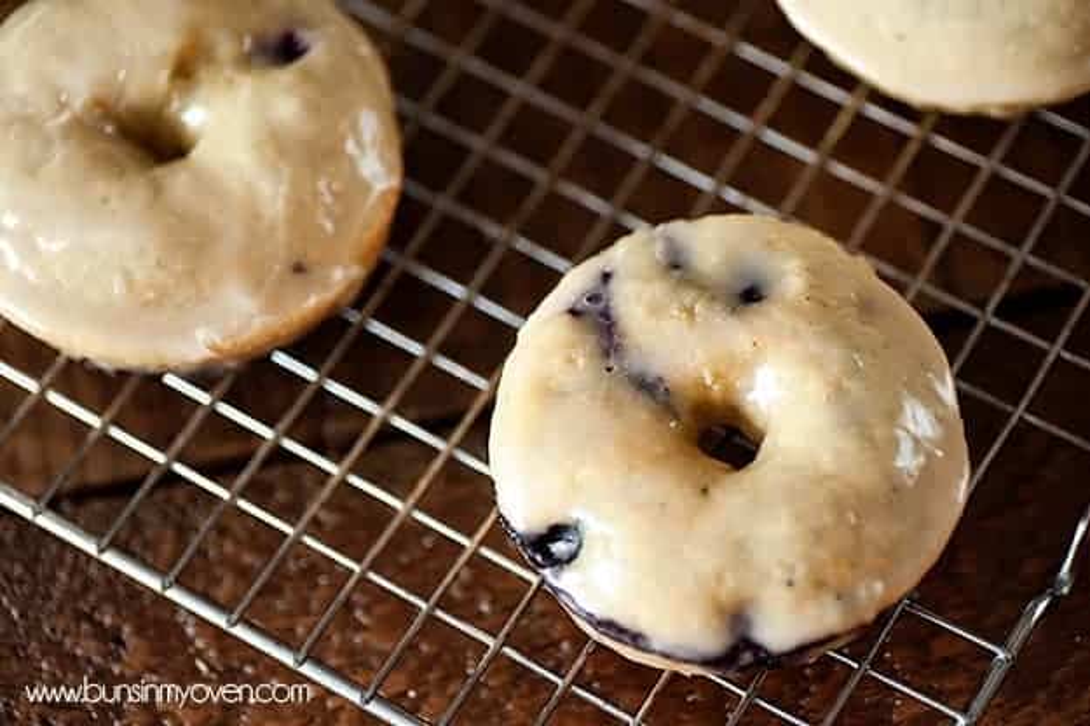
From the image, the width of the blueberry donut at pixel [672, 465] is estimated at 3.1in.
Looking through the camera, the blueberry donut at pixel [672, 465] is about 16.5in away.
